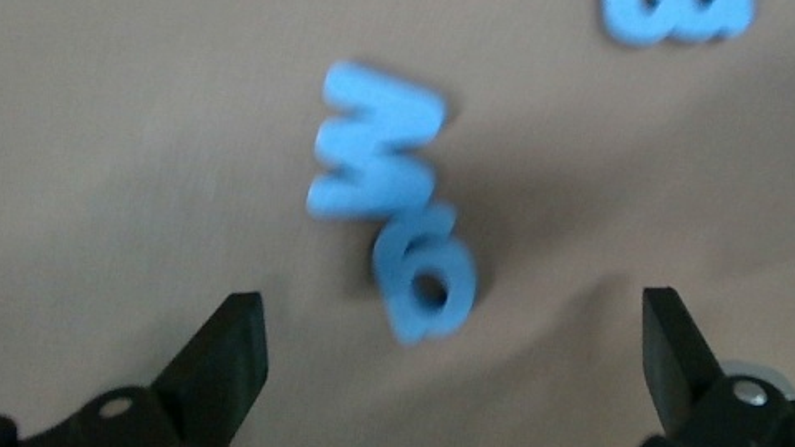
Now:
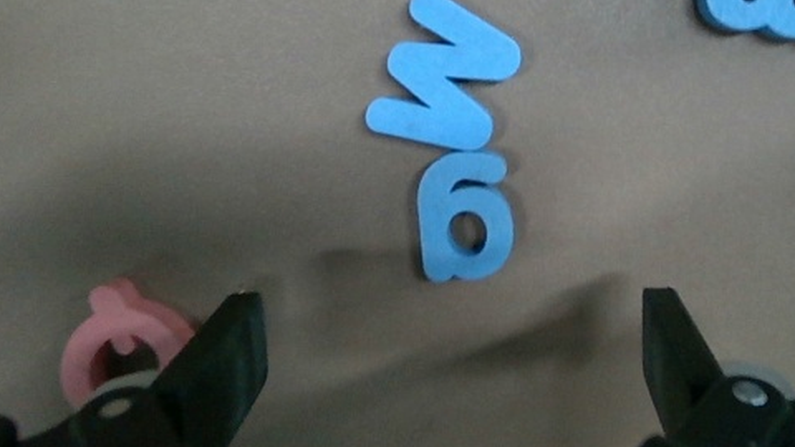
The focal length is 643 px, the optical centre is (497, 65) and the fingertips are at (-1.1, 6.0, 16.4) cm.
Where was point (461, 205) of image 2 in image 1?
[418, 264]
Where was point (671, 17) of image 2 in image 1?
[581, 41]
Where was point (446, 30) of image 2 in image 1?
[365, 101]
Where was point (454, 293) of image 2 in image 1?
[429, 350]
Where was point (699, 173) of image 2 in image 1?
[646, 182]
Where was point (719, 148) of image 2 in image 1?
[657, 156]
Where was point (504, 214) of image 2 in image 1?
[459, 264]
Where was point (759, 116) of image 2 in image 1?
[689, 118]
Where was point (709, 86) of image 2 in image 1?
[634, 100]
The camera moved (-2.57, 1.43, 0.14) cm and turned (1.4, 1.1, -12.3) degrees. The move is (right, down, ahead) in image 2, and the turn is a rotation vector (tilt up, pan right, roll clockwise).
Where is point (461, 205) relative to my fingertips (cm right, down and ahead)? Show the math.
Match in image 1: (418, 264)
Lens distortion: small
Corrected for the turn = (418, 264) rotated by (-1.4, -1.1, 12.3) degrees = (362, 259)
Shift in x = 362 − 461 = -99 px
Pixels from centre = 362 − 497 = -135 px
Depth = (focal length × move right − pixels from centre × move ahead) / shift = (643 × (-2.57) − (-135) × 0.14) / (-99) = (-1652.51 − (-18.9)) / (-99) = -1633.61 / (-99) = 16.5 cm
Right of the camera = (x − centre x) × depth / focal length = (461 − 497) × 16.5 / 643 = -0.9 cm
Down from the camera = (y − centre y) × depth / focal length = (205 − 65) × 16.5 / 643 = 3.6 cm
From the fingertips = (right, down, depth) − fingertips = (-0.9, 3.6, 16.5) − (-1.1, 6.0, 16.4) = (0.2, -2.4, 0.1) cm
Would the fingertips close on that exact spot? no
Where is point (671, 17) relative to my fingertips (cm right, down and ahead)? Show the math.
Match in image 1: (581, 41)
Lens distortion: small
Corrected for the turn = (581, 41) rotated by (-1.4, -1.1, 12.3) degrees = (570, 74)
Shift in x = 570 − 671 = -101 px
Pixels from centre = 570 − 497 = 73 px
Depth = (focal length × move right − pixels from centre × move ahead) / shift = (643 × (-2.57) − 73 × 0.14) / (-101) = (-1652.51 − 10.22) / (-101) = -1662.73 / (-101) = 16.5 cm
Right of the camera = (x − centre x) × depth / focal length = (671 − 497) × 16.5 / 643 = 4.5 cm
Down from the camera = (y − centre y) × depth / focal length = (17 − 65) × 16.5 / 643 = -1.2 cm
From the fingertips = (right, down, depth) − fingertips = (4.5, -1.2, 16.5) − (-1.1, 6.0, 16.4) = (5.6, -7.2, 0.1) cm
Would the fingertips close on that exact spot? no
